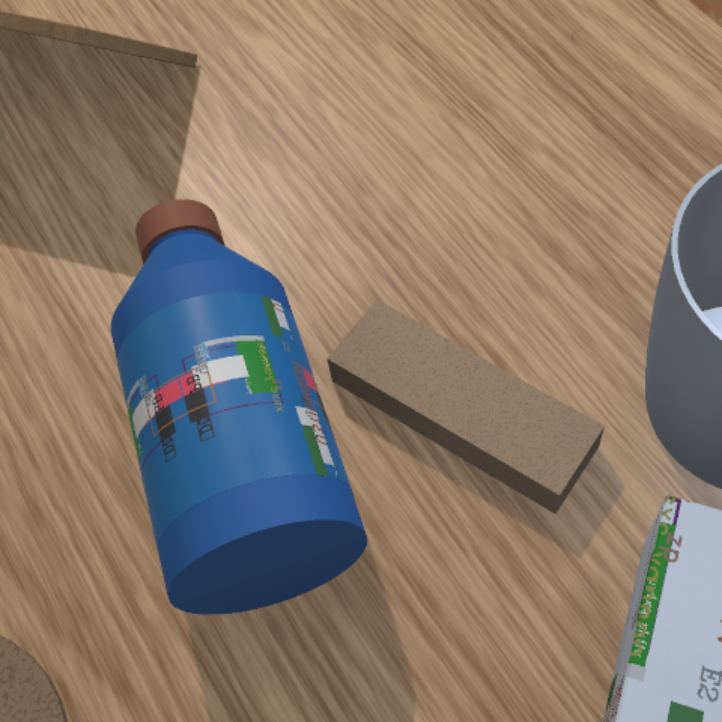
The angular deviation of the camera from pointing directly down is 31 degrees.
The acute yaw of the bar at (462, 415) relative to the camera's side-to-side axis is 36 degrees.
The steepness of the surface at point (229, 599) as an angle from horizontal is 90 degrees.
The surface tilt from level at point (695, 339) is 90 degrees.
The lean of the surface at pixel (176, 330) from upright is 78 degrees.
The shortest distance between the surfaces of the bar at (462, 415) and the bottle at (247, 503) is 0.4 inches.
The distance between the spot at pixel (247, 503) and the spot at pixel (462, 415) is 3.6 inches.
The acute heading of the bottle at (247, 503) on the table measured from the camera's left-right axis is 73 degrees.
